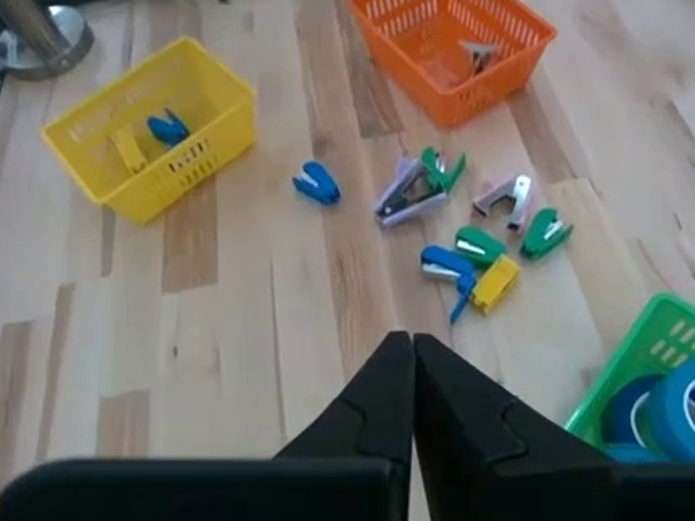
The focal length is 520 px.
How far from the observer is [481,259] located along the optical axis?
14.61 inches

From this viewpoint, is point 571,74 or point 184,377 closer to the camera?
point 184,377

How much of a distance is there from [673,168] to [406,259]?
0.222m

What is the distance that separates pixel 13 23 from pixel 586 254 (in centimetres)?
58.6

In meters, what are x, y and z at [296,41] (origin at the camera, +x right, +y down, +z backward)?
(-0.051, -0.224, -0.535)

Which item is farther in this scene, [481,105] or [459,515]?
[481,105]

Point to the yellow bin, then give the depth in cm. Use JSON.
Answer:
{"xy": [153, 126], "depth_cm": 47.6}

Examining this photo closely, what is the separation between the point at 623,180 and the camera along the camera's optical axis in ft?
1.314

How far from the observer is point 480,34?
0.484m

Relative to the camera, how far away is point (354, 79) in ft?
1.627

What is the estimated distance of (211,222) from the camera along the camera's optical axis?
43.9 cm

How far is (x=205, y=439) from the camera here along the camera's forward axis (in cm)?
35.2

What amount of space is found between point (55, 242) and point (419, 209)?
0.310 metres

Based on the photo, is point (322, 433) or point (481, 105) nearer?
point (322, 433)

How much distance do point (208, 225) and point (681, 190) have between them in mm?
374

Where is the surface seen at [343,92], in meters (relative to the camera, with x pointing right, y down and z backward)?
(-0.004, -0.157, -0.490)

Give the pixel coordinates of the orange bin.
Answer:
(451,31)

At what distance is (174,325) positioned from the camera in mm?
397

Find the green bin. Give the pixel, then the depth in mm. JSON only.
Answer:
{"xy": [670, 330], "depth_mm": 303}

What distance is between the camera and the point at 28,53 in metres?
0.559
